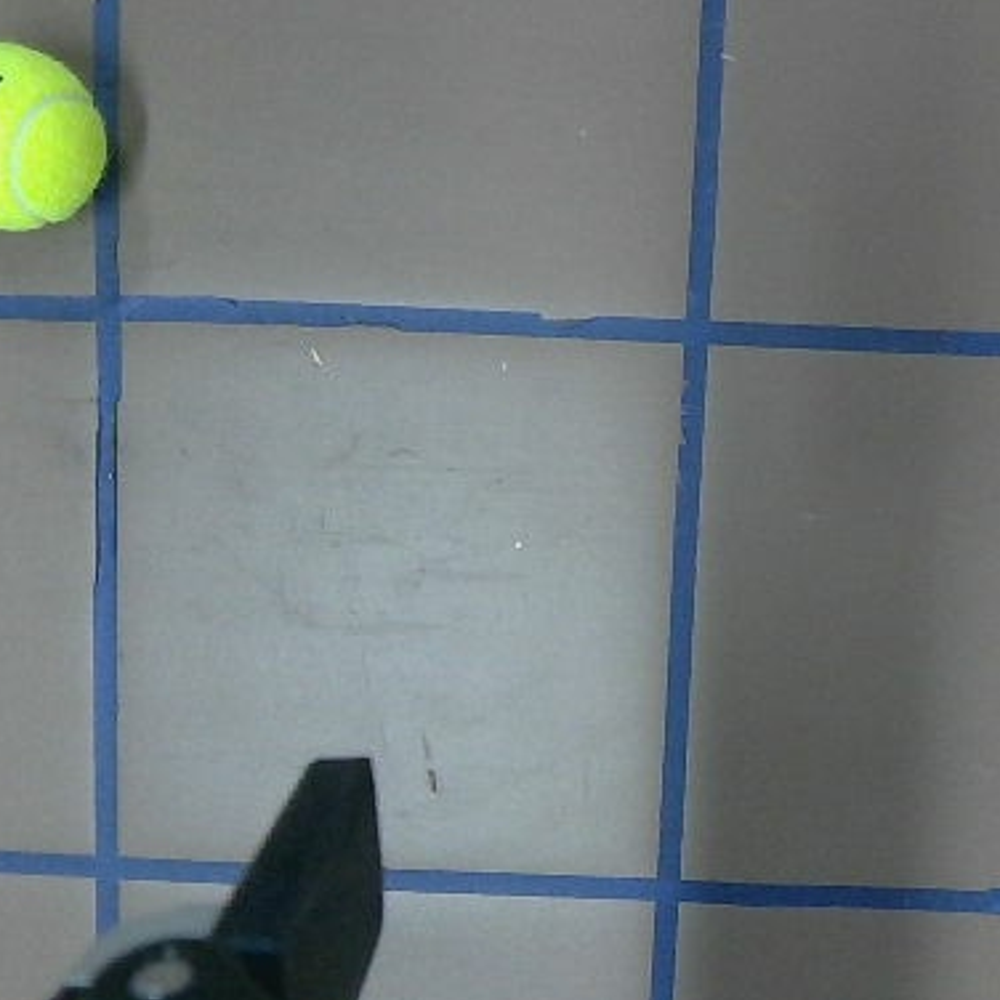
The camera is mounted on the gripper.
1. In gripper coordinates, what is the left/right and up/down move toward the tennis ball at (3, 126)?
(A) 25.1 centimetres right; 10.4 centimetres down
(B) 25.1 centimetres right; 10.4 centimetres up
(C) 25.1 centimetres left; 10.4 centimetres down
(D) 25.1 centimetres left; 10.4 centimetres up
D
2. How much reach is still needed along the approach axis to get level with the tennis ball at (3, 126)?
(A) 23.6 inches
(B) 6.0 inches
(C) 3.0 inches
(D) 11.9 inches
D
